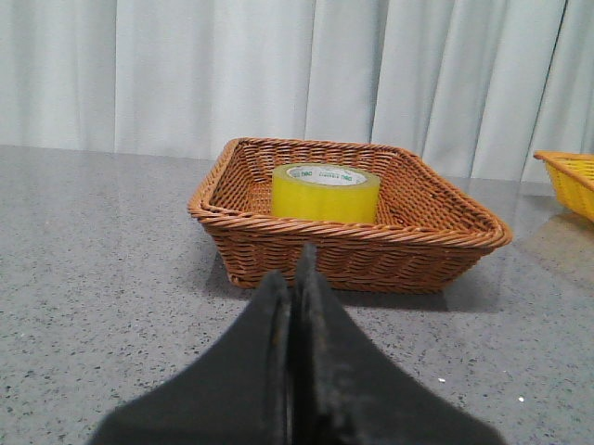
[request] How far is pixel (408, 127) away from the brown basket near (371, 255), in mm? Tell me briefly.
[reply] The direct distance between pixel (408, 127) and the brown basket near (371, 255) works out to 506 mm.
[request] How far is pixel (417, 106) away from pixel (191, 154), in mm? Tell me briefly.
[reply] The direct distance between pixel (417, 106) and pixel (191, 154) works out to 395 mm.
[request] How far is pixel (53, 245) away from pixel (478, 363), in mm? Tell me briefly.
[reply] The direct distance between pixel (53, 245) and pixel (478, 363) works out to 358 mm.
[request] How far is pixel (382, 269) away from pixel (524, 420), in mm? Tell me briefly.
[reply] The direct distance between pixel (382, 269) and pixel (524, 420) works out to 131 mm.
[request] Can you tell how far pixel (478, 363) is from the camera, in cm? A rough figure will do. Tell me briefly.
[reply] In camera coordinates, pixel (478, 363) has a depth of 29 cm.
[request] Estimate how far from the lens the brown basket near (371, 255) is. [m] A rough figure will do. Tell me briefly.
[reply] The brown basket near (371, 255) lies at roughly 0.33 m from the camera.
